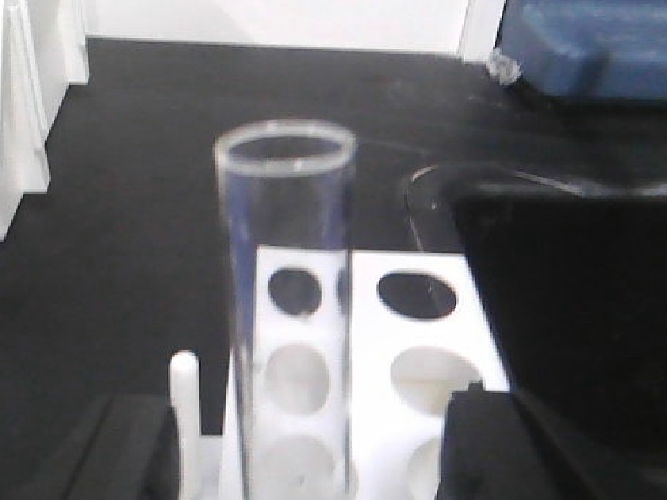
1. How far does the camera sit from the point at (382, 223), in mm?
About 390 mm from the camera.
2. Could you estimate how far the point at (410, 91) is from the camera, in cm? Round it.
The point at (410, 91) sits about 53 cm away.
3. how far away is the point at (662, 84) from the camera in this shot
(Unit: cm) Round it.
50 cm, roughly.
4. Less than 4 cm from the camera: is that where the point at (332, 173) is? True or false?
False.
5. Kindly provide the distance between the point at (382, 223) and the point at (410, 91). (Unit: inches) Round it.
Looks like 7 in.
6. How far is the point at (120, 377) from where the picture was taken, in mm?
286 mm from the camera.
